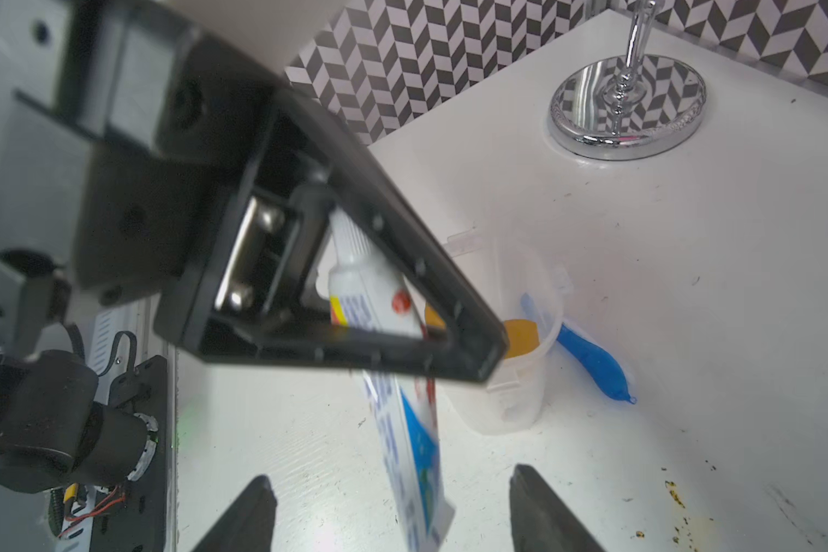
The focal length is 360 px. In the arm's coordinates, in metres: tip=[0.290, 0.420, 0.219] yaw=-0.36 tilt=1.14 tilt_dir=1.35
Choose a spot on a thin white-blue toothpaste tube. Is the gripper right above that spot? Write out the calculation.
Thin white-blue toothpaste tube: at (409, 438)
Where the gripper would land: (457, 550)
Offset right in the picture ≈ 0.007 m (measured parallel to the ground, though from here the point appears left of the landing spot)
Offset up in the picture ≈ 0.015 m
Picture right, in the arm's axes = (cos(yaw), sin(yaw)) = (cos(-0.36), sin(-0.36)) = (0.936, -0.352)
Picture up, in the arm's axes = (-sin(yaw), cos(yaw)) = (0.352, 0.936)
Move = offset right × picture right + offset up × picture up = 0.007 × (0.936, -0.352) + 0.015 × (0.352, 0.936) = (0.012, 0.012) m
Goal = tip + move = (0.290, 0.420) + (0.012, 0.012) = (0.302, 0.432) m
Distance to move = √(0.012² + 0.012²) = 0.017 m
Lined up (within 0.02 m)? 0.017 < 0.02, so yes
